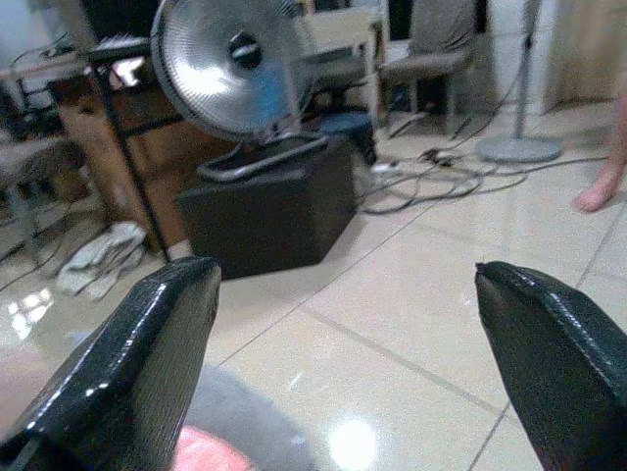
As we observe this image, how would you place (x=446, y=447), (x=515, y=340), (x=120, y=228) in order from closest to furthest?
(x=515, y=340) < (x=446, y=447) < (x=120, y=228)

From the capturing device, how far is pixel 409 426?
0.640 meters

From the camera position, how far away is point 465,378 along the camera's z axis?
708mm

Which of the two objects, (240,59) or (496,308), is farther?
(240,59)

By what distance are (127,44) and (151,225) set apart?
426mm

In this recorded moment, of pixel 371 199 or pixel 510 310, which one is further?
pixel 371 199

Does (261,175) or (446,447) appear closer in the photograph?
(446,447)

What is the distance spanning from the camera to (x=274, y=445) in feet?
1.560

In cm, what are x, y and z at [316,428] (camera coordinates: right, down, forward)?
(-0.3, 31.4, 64.9)

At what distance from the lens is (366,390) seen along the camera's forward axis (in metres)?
0.708

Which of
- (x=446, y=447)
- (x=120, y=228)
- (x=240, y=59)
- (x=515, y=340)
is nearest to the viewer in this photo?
(x=515, y=340)

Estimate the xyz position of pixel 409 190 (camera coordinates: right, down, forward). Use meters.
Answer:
(0.294, -0.141, 1.309)

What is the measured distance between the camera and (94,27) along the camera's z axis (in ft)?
3.260

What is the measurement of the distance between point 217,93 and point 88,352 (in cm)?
91.6

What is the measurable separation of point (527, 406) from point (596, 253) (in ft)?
3.422

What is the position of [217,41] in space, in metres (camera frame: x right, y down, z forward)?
(-0.223, -0.425, 0.885)

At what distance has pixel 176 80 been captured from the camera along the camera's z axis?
0.866 metres

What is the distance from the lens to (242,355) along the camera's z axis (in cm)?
80.7

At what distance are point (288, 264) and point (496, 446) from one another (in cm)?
58.6

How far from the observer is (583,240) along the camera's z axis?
0.977m

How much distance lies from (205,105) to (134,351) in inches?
35.69

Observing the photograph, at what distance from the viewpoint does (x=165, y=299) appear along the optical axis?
7.2cm

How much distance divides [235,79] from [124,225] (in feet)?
1.843
